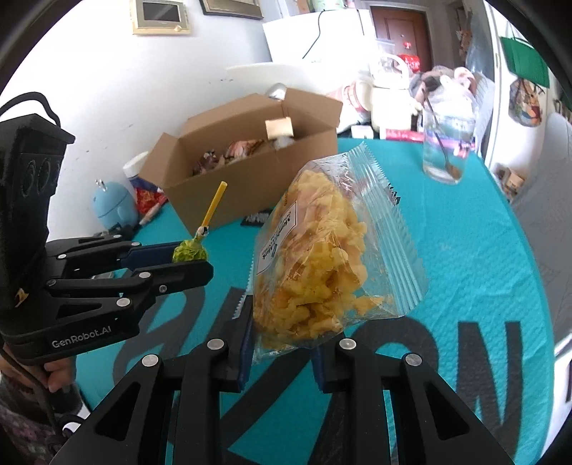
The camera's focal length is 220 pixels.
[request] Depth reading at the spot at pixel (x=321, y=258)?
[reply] 2.9 in
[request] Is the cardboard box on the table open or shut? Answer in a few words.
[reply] It is open.
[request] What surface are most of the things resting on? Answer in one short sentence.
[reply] They are on a table with a teal covering that has large dark lettering on it.
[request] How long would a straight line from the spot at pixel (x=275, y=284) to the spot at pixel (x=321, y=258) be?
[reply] 0.9 in
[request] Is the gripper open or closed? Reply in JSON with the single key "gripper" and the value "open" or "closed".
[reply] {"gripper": "closed"}
